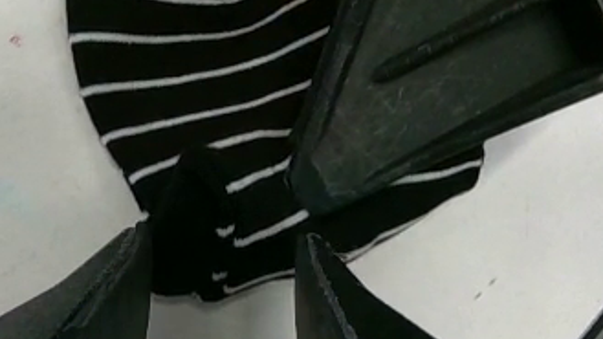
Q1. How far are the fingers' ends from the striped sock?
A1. Roughly 3 inches.

